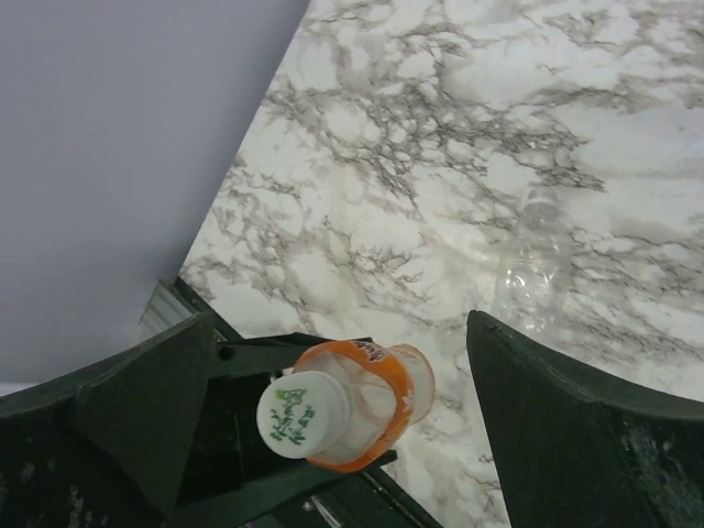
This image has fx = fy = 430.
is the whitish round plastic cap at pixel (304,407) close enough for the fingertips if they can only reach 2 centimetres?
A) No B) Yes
A

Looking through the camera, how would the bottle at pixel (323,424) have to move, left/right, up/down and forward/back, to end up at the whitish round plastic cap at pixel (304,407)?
Left 0.7 centimetres, up 0.5 centimetres, forward 0.2 centimetres.

